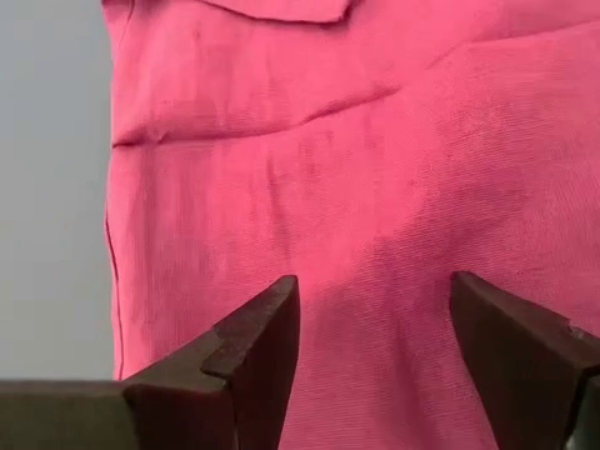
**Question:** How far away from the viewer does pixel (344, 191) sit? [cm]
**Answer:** around 12.3 centimeters

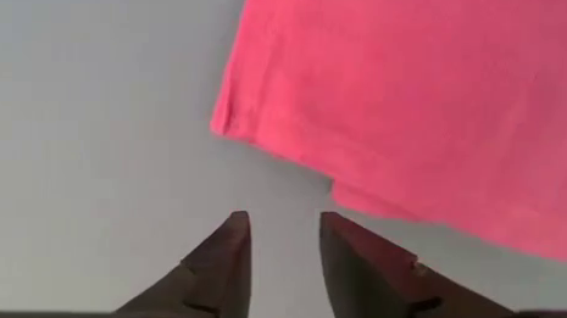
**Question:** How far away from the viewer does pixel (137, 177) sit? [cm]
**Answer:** around 16.4 centimeters

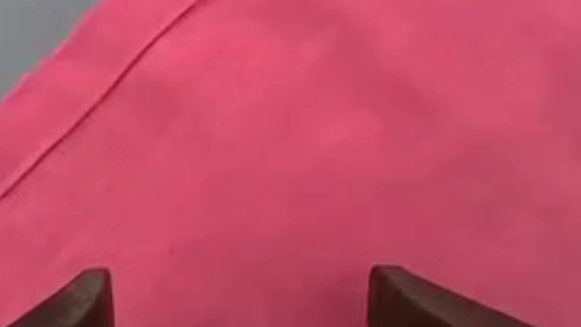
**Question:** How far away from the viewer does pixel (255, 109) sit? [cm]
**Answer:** around 13.1 centimeters

